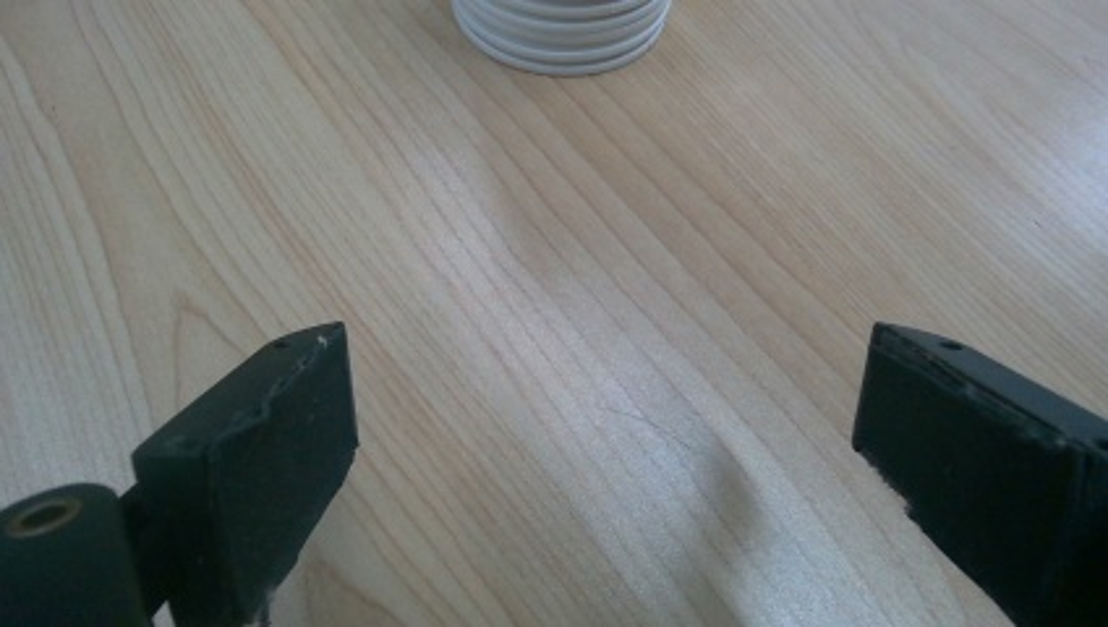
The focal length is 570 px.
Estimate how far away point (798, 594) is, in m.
0.117
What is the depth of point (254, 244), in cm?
14.7
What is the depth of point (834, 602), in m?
0.116
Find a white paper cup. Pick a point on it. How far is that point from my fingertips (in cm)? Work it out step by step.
Where the fingertips would meet: pixel (597, 346), depth ≈ 11.2 cm
White paper cup: pixel (563, 37), depth ≈ 16.7 cm
Ahead = object depth - fingertip depth = 16.7 - 11.2 = 5.5 cm
Right of the fingertips ≈ -0.6 cm
Down from the fingertips ≈ -8.8 cm
Total distance = sqrt(ahead^2 + right^2 + down^2) = sqrt(5.5^2 + (-0.6)^2 + (-8.8)^2) = 10.4 cm
